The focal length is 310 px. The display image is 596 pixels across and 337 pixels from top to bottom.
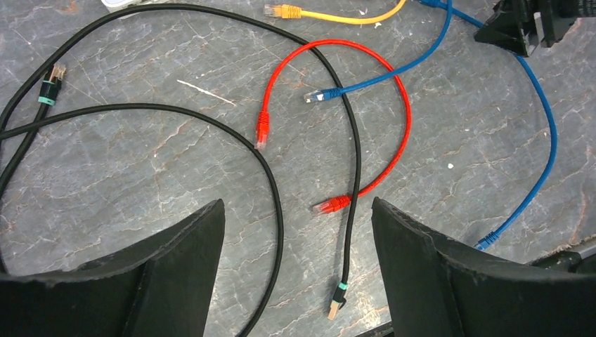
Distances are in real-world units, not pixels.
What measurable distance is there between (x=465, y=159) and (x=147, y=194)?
0.382 metres

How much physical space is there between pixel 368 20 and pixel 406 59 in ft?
0.232

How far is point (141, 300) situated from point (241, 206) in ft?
0.874

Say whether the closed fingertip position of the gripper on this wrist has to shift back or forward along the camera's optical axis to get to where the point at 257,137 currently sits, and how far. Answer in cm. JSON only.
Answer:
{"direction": "forward", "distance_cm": 18.9}

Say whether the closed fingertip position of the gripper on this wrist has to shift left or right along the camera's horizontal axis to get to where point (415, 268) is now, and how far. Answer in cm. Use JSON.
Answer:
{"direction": "right", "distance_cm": 3.7}

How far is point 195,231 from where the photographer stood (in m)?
0.105

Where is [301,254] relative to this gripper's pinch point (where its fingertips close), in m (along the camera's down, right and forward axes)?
(0.077, 0.000, 0.192)

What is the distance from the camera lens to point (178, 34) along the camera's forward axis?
0.341 m

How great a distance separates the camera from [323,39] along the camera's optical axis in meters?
0.358

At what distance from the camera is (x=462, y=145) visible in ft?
1.287

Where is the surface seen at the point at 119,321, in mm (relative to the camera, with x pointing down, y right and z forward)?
(31, -38, 62)

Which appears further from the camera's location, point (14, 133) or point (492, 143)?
point (492, 143)

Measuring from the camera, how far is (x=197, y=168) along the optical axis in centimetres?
33.1

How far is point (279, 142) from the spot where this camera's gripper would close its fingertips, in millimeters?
208

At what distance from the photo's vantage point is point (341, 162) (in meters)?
0.360

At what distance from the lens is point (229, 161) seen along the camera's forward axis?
33.7cm

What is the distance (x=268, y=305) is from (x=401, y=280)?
0.258 m

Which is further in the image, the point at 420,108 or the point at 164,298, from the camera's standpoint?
the point at 420,108

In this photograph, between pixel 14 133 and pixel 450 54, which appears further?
pixel 450 54

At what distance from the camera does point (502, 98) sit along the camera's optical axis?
0.411 metres

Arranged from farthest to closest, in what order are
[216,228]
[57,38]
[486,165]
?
[486,165], [57,38], [216,228]

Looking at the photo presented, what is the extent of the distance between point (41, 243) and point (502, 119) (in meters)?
0.556

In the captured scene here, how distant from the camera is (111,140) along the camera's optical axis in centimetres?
31.8

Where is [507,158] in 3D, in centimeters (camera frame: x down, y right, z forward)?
(-1.5, 27.3, 40.3)

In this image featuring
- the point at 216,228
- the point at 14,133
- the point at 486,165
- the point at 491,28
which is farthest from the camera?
the point at 486,165

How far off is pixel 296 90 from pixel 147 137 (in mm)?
172

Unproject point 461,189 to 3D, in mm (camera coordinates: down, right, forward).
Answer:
(25, 201, 385)
